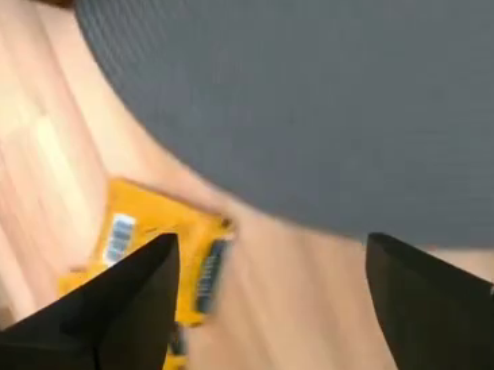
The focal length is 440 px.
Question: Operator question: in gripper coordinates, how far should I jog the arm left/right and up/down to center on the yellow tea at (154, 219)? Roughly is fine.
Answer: 5 cm left; 5 cm down

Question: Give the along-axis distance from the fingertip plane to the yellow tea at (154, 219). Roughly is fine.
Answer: 12 cm

